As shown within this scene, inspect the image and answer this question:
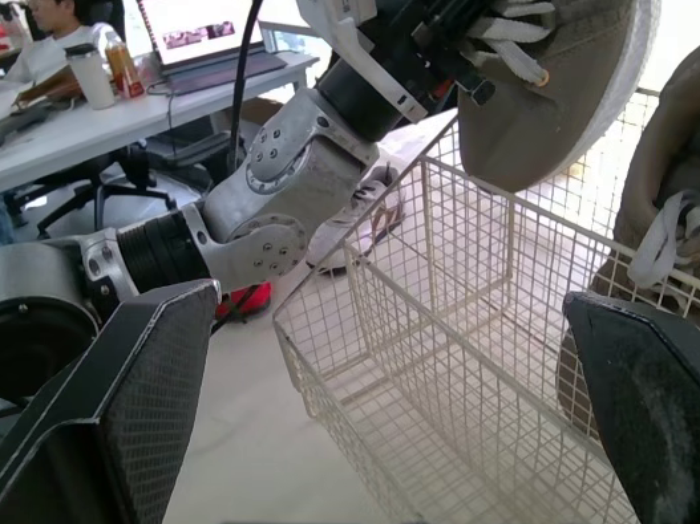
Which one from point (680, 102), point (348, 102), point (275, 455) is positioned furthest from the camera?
point (275, 455)

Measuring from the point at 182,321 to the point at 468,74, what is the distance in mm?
211

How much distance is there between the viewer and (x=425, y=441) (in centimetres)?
38.6

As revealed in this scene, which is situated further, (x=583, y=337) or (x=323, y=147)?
(x=323, y=147)

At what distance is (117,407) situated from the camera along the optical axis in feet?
0.20

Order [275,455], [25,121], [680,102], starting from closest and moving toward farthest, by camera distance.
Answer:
[680,102]
[275,455]
[25,121]

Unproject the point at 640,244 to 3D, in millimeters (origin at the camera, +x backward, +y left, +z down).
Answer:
(-213, -120, -7)

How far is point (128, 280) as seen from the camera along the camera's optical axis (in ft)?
0.93

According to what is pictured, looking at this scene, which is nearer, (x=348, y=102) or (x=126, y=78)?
(x=348, y=102)

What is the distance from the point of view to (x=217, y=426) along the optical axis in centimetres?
42.8

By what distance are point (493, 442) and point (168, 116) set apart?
123.1 cm

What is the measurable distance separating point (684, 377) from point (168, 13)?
5.807 ft

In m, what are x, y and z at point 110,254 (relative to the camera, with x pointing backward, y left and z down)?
(-0.284, 0.129, -0.004)

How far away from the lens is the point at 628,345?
0.08 m

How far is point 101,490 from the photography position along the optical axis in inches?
2.50

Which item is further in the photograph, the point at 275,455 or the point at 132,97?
the point at 132,97

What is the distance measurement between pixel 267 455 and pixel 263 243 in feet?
0.61

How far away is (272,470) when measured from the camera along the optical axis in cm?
38.5

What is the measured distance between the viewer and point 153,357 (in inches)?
2.83

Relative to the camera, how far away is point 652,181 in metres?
0.21

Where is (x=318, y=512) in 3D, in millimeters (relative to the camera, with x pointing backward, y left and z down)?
(-351, 22, 172)

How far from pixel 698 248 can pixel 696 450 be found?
16.3cm

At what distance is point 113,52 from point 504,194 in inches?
59.21
